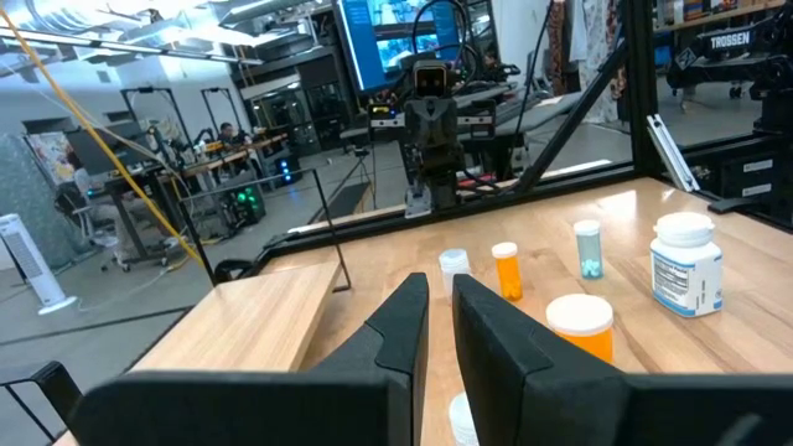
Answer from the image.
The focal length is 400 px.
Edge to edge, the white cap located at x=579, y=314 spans 43 millimetres.
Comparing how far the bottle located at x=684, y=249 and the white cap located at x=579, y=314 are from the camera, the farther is the bottle.
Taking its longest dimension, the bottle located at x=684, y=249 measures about 91 millimetres.
